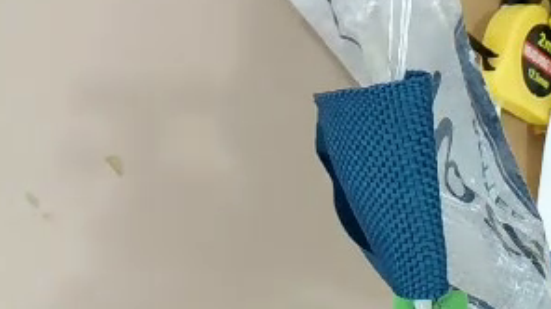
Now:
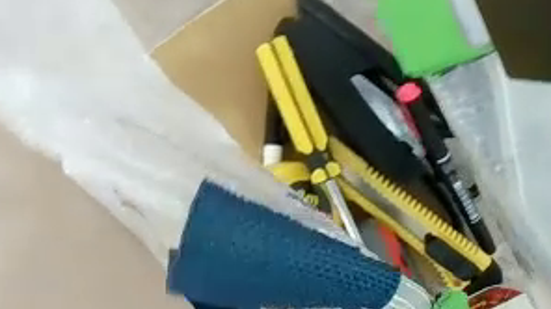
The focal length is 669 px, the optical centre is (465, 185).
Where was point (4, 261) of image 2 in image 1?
[172, 99]
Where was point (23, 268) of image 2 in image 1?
[192, 106]
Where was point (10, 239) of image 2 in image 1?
[179, 76]
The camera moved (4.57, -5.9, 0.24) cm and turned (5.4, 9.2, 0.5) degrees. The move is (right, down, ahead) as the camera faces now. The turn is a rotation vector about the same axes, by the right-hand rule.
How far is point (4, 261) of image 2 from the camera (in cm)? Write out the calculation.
Same point in image 1: (172, 99)
Lens distortion: too large to triangulate
Depth ≈ 32.7 cm
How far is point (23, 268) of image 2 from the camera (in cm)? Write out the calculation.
Same point in image 1: (192, 106)
Lens distortion: too large to triangulate
Depth ≈ 33.2 cm
